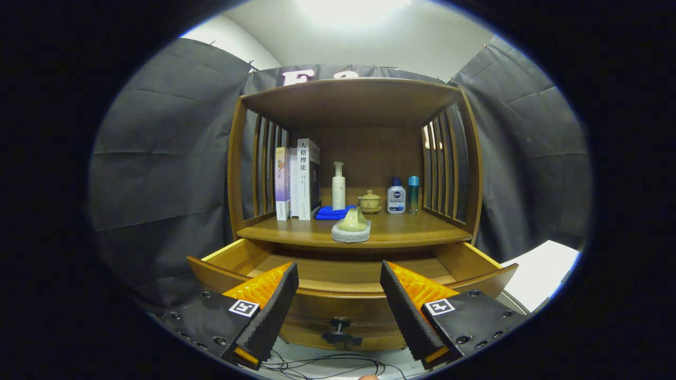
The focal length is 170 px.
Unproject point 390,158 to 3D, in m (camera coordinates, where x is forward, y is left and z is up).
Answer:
(0.636, -0.185, 0.170)

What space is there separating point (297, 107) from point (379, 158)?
373 mm

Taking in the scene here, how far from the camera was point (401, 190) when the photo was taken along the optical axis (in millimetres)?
556

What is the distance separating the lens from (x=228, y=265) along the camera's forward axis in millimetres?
277

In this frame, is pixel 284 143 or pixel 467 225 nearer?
pixel 467 225

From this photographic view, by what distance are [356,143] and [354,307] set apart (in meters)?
0.621

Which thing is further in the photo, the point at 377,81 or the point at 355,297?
the point at 377,81

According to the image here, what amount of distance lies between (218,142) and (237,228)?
807mm

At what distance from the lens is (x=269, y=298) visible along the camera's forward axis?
0.080 meters

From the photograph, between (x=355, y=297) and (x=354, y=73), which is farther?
(x=354, y=73)

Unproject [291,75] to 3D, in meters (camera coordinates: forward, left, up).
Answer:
(0.949, 0.385, 1.060)

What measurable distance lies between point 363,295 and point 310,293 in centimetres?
6.1

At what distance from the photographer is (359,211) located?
0.371 metres

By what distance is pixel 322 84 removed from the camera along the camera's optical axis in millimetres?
290

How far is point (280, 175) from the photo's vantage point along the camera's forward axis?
46.8 centimetres

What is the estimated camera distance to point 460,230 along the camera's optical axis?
0.328m

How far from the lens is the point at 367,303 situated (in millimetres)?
160

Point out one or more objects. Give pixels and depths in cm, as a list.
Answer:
- blue cloth [331, 213]: 50.3 cm
- pale green ornament [353, 224]: 32.0 cm
- white pump bottle [338, 186]: 55.9 cm
- countertop [412, 230]: 37.0 cm
- small lidded pot [369, 201]: 56.3 cm
- teal bottle [413, 194]: 55.4 cm
